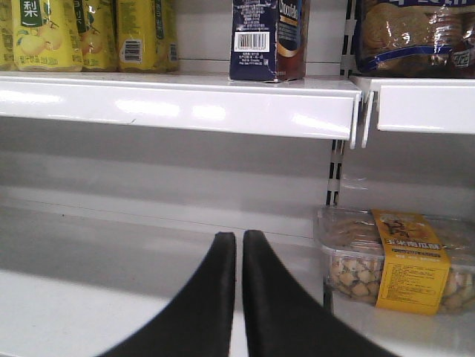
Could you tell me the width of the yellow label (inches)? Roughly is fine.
3 inches
